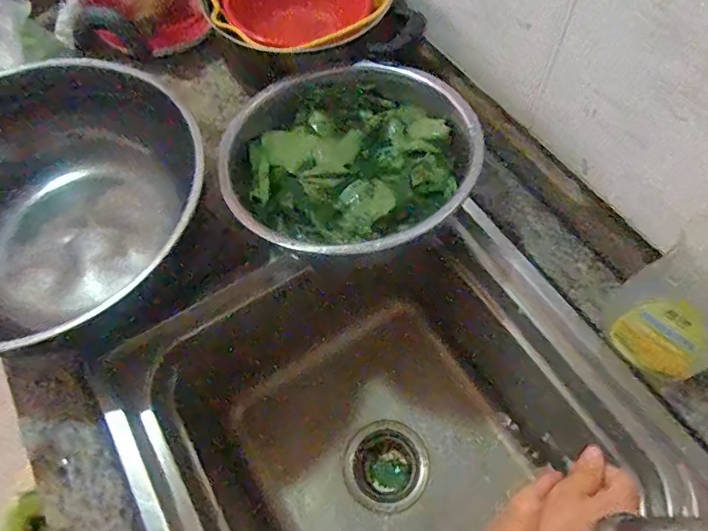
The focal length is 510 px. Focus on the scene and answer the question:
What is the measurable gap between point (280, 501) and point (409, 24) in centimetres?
61.2

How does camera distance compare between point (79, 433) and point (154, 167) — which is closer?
point (79, 433)

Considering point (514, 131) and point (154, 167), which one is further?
point (154, 167)

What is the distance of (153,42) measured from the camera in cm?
72.0

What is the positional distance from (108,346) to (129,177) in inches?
9.35

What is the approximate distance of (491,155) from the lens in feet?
2.008

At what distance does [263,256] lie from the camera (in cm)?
57.6

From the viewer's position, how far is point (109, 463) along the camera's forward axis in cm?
50.0

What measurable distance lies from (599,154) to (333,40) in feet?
1.086

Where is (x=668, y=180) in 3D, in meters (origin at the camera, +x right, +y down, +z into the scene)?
(0.293, -0.080, 0.465)

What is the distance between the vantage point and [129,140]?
0.648 metres

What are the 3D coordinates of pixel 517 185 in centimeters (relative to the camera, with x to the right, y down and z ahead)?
(19.6, -9.6, 60.3)

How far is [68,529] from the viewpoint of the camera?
18.01 inches

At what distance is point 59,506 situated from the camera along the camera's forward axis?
47.2 centimetres

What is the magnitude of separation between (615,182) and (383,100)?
0.274m

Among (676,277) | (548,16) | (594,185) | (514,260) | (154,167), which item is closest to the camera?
(676,277)

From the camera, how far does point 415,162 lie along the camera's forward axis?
0.563 m

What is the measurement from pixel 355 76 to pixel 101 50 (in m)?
0.351

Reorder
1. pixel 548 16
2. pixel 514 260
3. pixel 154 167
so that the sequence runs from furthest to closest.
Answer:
pixel 154 167, pixel 514 260, pixel 548 16

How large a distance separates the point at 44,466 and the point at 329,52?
0.524 m

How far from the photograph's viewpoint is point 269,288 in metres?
0.579

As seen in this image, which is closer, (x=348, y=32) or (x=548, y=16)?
(x=548, y=16)

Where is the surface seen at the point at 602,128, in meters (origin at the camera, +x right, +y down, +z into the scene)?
(0.253, -0.140, 0.509)
